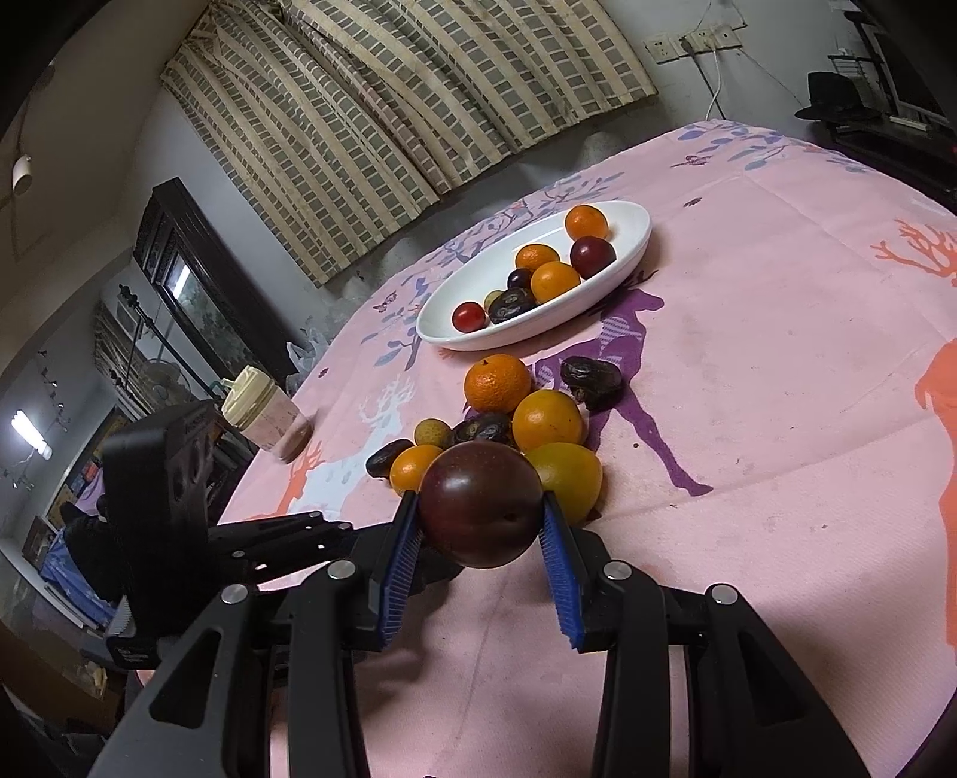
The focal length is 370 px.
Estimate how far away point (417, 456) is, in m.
0.220
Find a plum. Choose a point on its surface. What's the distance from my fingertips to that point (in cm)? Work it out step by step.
Where the fingertips would meet: pixel (483, 509), depth ≈ 12.9 cm
Plum: pixel (481, 503), depth ≈ 10.3 cm
Ahead = object depth − fingertip depth = 10.3 − 12.9 = -2.6 cm
Right of the fingertips ≈ -0.1 cm
Down from the fingertips ≈ -0.9 cm
Straight-line distance = √(ahead² + right² + down²) = √((-2.6)² + (-0.1)² + (-0.9)²) = 2.8 cm
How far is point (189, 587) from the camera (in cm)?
9.1
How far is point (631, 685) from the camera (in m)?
0.044
